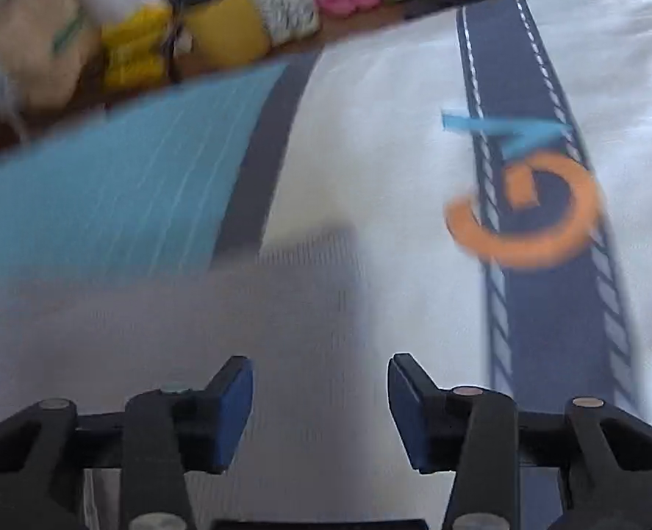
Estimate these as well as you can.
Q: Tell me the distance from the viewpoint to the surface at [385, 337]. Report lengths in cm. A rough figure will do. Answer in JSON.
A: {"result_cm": 25}
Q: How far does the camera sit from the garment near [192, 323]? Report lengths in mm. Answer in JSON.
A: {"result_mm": 295}
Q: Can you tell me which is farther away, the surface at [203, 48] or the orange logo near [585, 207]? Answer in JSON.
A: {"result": "surface at [203, 48]"}
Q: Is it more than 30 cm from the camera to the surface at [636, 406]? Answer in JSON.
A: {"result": false}
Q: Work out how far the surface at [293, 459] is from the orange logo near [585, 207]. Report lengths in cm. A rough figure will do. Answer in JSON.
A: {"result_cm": 19}
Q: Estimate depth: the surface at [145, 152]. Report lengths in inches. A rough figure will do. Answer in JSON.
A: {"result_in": 18}
